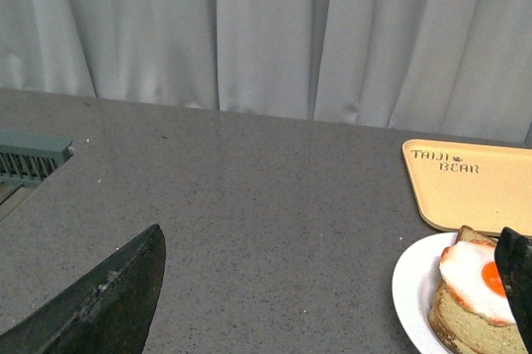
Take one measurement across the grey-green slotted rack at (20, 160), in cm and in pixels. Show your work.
True size ≈ 8.6 cm
Edges: (19, 183), (24, 133)
Apparent size = √((24 − 19)² + (183 − 133)²) = 50 px
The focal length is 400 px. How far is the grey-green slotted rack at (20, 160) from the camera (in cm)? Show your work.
Depth = focal length × true size ÷ apparent size = 400 × 8.6 ÷ 50 = 68.8 cm
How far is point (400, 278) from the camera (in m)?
0.409
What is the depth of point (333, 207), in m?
0.542
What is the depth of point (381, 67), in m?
0.676
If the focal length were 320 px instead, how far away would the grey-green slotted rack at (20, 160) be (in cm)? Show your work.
Depth = focal length × true size ÷ apparent size = 320 × 8.6 ÷ 50 = 55.0 cm
